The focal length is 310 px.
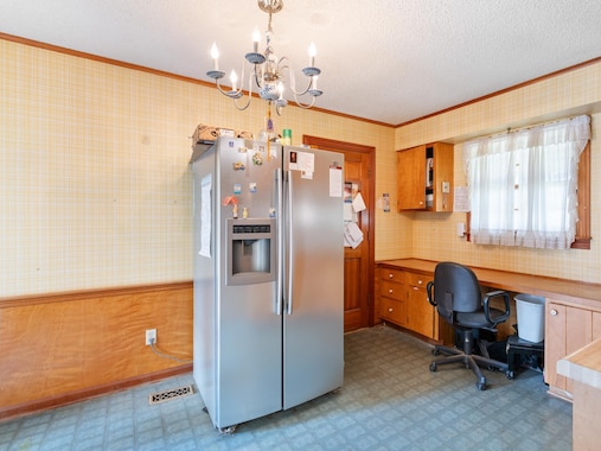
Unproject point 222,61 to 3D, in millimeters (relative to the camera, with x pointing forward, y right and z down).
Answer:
(2395, -604, -1283)

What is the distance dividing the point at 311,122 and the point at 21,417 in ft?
11.2

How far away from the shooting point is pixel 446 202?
361 cm

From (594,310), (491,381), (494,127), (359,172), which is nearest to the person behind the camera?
(594,310)

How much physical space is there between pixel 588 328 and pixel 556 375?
0.45 metres

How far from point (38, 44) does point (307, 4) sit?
1.97 m

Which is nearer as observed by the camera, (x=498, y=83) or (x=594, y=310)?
(x=594, y=310)

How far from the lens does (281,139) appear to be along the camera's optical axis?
225 cm

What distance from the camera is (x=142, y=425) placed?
2.12 meters

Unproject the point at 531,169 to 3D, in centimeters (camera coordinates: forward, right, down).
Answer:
(287, 222, -54)

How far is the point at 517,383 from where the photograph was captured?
249cm

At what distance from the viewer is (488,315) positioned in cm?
248

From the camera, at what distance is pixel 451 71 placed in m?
2.53

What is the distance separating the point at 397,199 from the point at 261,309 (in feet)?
8.82

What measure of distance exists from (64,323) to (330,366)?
1974 mm

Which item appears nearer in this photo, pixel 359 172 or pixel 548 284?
pixel 548 284

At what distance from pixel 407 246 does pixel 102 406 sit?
11.7 ft

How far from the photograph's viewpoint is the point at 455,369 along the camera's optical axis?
2743 mm

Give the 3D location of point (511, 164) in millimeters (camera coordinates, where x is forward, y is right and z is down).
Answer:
(3037, 2139, -621)

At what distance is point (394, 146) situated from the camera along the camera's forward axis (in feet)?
13.4

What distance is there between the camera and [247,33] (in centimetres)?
206

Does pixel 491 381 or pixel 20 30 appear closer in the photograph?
pixel 20 30

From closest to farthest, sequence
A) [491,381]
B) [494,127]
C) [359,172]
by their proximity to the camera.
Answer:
1. [491,381]
2. [494,127]
3. [359,172]
